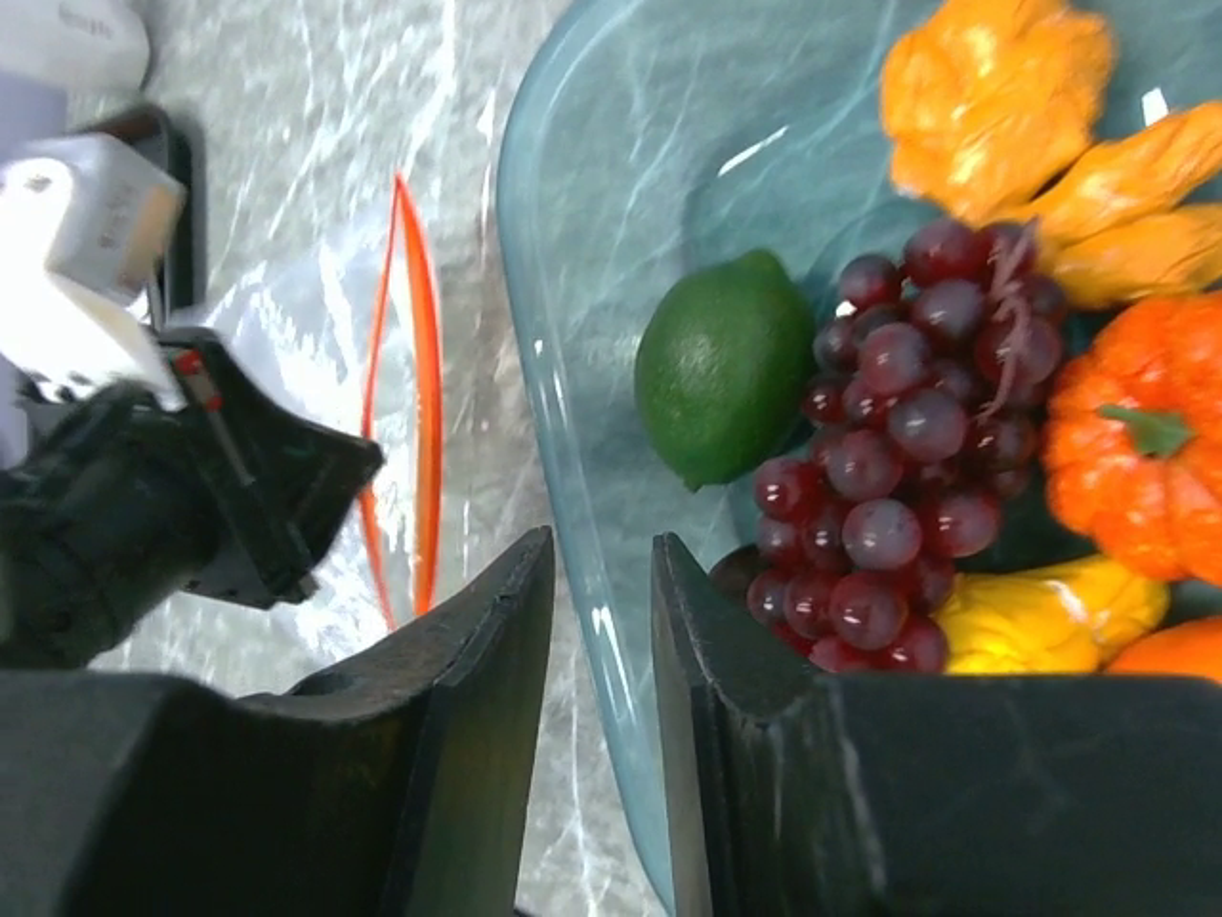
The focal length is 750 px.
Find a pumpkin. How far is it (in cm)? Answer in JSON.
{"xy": [1135, 409], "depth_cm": 19.6}
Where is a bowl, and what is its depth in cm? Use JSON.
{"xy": [680, 138], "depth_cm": 33.4}
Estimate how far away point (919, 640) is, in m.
0.20
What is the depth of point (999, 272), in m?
0.21
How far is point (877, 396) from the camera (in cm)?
21.9
